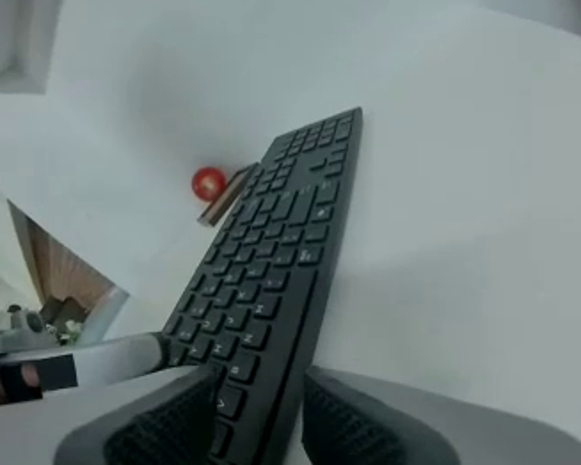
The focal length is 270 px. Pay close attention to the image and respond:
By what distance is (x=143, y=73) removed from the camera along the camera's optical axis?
47.6 cm

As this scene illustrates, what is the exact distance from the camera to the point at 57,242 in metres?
1.41

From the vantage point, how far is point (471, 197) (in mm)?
152

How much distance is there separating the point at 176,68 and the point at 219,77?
0.316 ft

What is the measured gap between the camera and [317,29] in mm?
375

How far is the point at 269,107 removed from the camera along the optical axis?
1.614ft

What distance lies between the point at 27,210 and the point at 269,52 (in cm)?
103.7

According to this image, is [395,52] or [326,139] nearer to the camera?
[326,139]

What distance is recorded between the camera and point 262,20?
1.238 feet

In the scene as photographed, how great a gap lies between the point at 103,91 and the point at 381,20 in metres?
0.62

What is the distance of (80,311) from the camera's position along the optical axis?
2194 millimetres

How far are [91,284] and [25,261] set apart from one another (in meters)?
0.68

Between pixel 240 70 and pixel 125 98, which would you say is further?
pixel 125 98

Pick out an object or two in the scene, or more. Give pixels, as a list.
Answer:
- keyboard (274, 256)

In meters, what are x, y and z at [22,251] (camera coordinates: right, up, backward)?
(-2.000, -0.142, -1.432)

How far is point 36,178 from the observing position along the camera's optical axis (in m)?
0.57

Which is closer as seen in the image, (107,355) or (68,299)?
(107,355)

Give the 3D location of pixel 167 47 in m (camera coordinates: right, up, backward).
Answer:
(-0.229, 0.367, -0.429)
